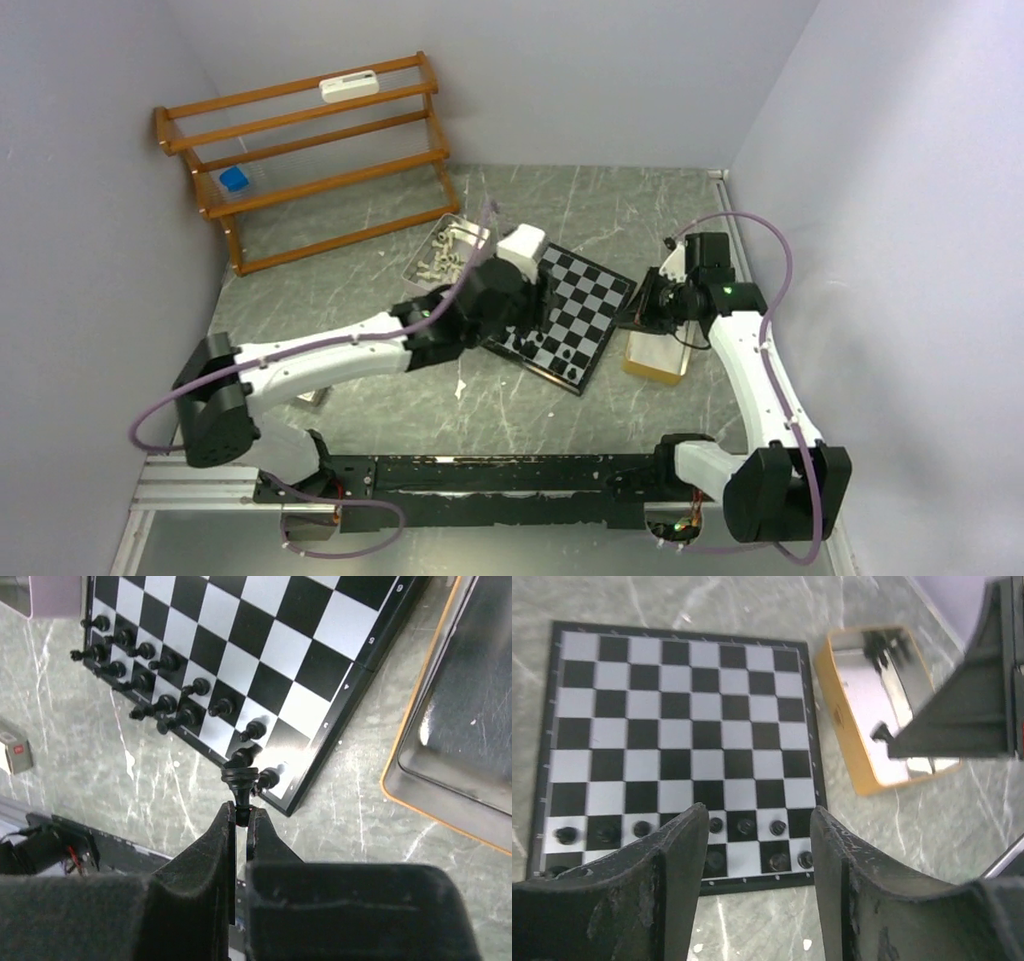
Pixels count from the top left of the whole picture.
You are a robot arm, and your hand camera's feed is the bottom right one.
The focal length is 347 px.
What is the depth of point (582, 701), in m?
0.339
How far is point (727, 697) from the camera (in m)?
0.377
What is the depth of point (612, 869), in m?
0.079
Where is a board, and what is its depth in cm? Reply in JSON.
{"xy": [674, 721], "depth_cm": 35.5}
